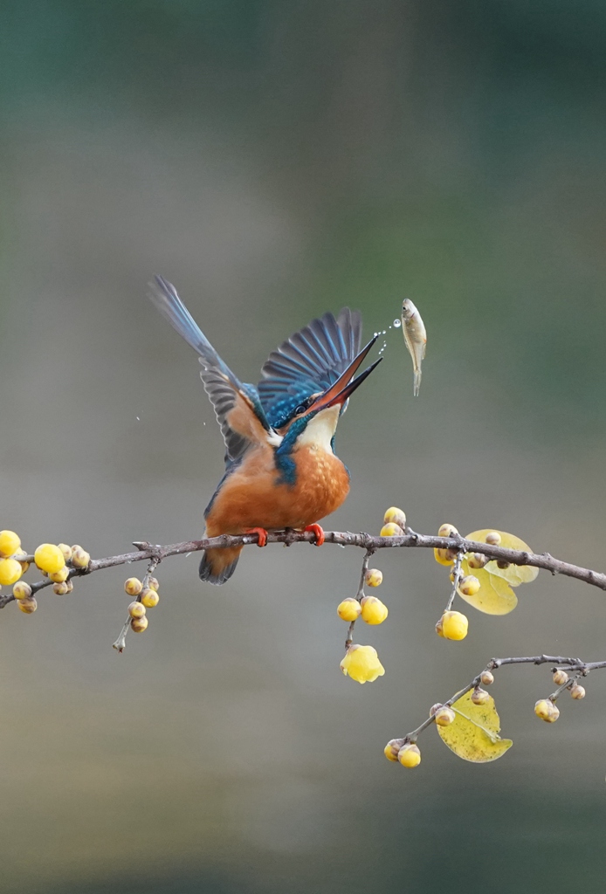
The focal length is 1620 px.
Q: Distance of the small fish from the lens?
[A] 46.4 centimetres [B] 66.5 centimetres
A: B
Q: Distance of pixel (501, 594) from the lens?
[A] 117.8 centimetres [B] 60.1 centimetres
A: B
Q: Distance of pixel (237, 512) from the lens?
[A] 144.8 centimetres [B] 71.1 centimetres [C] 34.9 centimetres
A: B
